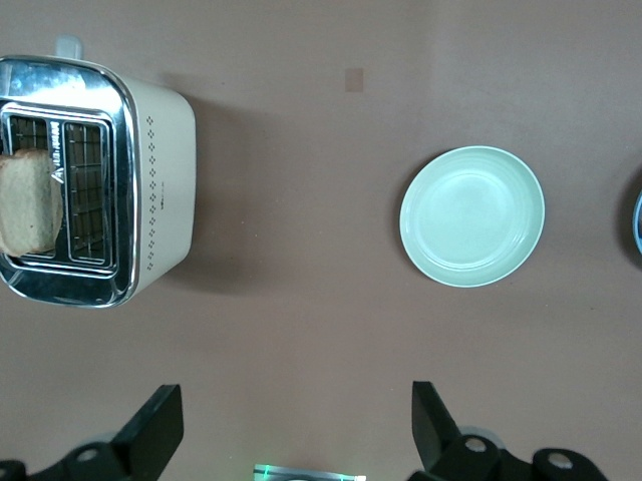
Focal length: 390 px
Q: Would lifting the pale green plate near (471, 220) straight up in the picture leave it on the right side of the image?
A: Yes.
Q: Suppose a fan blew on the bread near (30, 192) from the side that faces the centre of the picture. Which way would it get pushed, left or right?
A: Left.
